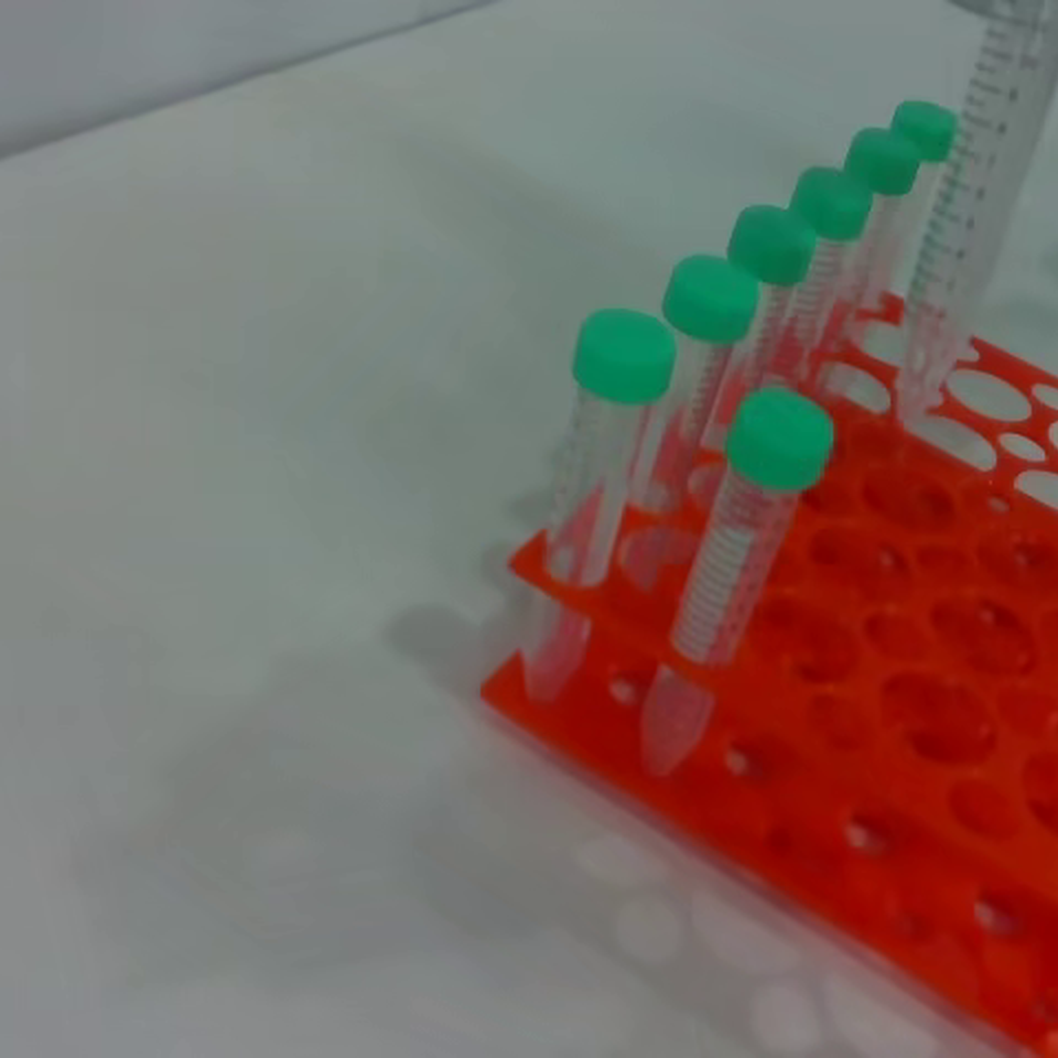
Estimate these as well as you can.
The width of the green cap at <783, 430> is 1.9 centimeters.
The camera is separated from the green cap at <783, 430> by 26.3 centimeters.
